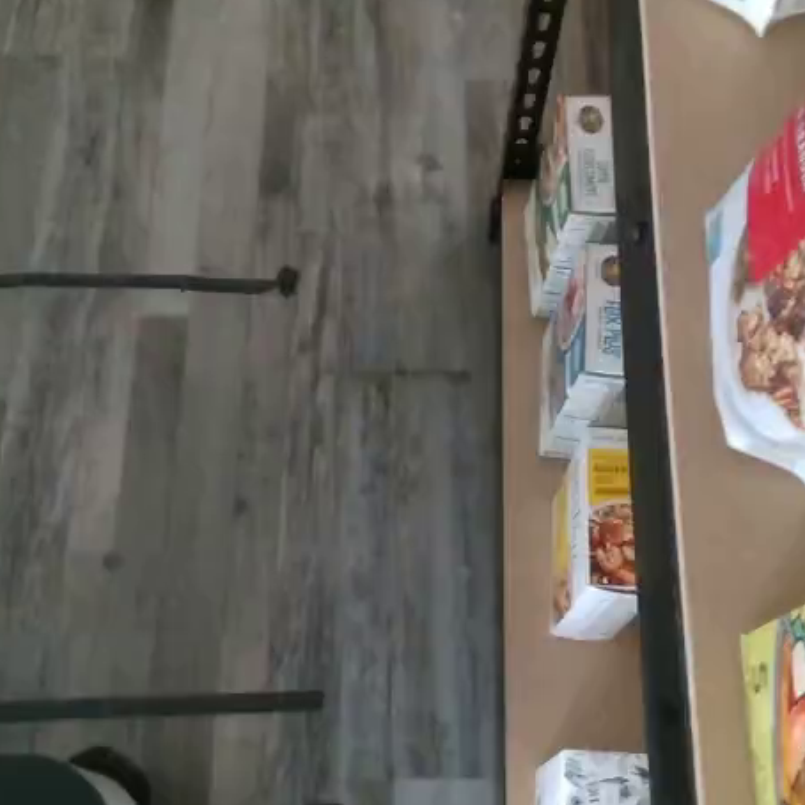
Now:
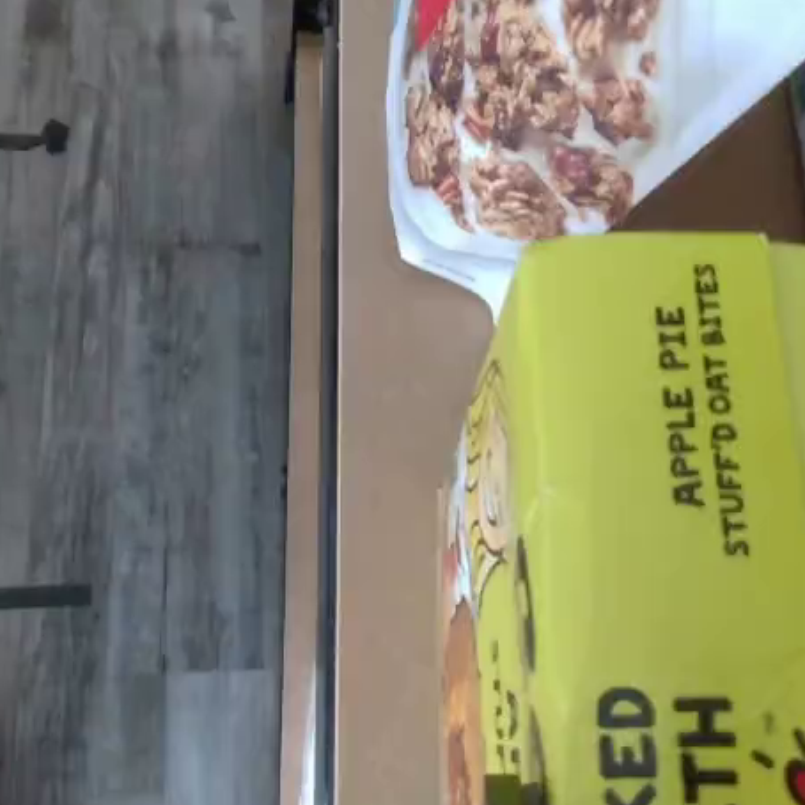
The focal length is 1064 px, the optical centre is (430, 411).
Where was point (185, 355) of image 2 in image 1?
[402, 476]
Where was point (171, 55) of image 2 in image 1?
[386, 204]
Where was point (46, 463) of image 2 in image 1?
[282, 577]
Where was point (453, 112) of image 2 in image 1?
[795, 340]
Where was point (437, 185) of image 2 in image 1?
[772, 392]
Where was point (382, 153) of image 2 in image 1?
[703, 354]
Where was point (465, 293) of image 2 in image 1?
[782, 472]
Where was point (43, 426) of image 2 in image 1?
[279, 542]
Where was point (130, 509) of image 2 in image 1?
[356, 621]
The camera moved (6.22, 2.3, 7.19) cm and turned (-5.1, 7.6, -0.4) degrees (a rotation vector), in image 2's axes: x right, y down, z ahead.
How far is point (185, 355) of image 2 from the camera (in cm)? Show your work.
Same point in image 1: (402, 476)
Lens distortion: small
Corrected for the turn = (402, 476) rotated by (5.1, -7.6, 0.4) degrees = (259, 381)
Shift in x = 259 − 185 = 74 px
Pixels from centre = 259 − 430 = -171 px
Depth = (focal length × move right − pixels from centre × move ahead) ÷ shift = (1064 × 6.22 − (-171) × 7.19) ÷ 74 = (6618.08 − (-1229.49)) ÷ 74 = 7847.57 ÷ 74 = 106.0 cm
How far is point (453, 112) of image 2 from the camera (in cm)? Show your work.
Same point in image 1: (795, 340)
Lens distortion: small
Corrected for the turn = (795, 340) rotated by (5.1, -7.6, 0.4) degrees = (647, 250)
Shift in x = 647 − 453 = 194 px
Pixels from centre = 647 − 430 = 217 px
Depth = (focal length × move right − pixels from centre × move ahead) ÷ shift = (1064 × 6.22 − 217 × 7.19) ÷ 194 = (6618.08 − 1560.23) ÷ 194 = 5057.85 ÷ 194 = 26.1 cm
